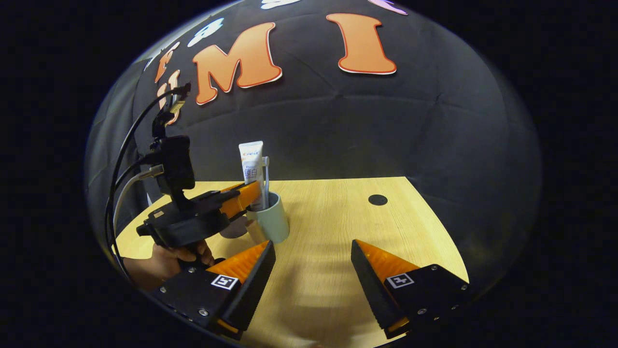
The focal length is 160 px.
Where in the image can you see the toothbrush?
(267, 179)

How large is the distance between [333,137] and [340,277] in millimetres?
398

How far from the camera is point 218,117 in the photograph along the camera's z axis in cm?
44.2

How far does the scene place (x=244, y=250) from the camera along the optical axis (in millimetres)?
272

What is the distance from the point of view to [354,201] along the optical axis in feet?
1.287

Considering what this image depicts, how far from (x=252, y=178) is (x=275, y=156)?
29.3 centimetres

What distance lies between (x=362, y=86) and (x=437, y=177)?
424mm

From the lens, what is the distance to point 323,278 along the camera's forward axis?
0.639 feet

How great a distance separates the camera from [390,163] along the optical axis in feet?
1.490

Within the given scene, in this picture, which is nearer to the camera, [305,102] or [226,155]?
[305,102]

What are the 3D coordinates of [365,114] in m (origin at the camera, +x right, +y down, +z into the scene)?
(0.152, -0.198, 0.375)

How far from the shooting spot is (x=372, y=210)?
343mm

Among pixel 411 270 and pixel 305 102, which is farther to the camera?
pixel 305 102

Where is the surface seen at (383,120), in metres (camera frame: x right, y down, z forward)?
(0.206, -0.185, 0.371)

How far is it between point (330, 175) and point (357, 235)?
0.288 m

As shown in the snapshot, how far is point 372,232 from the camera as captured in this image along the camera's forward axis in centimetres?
27.8

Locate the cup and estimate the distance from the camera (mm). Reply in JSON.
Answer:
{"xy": [273, 220], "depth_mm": 263}

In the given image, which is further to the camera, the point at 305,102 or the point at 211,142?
the point at 211,142

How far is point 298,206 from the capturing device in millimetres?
407
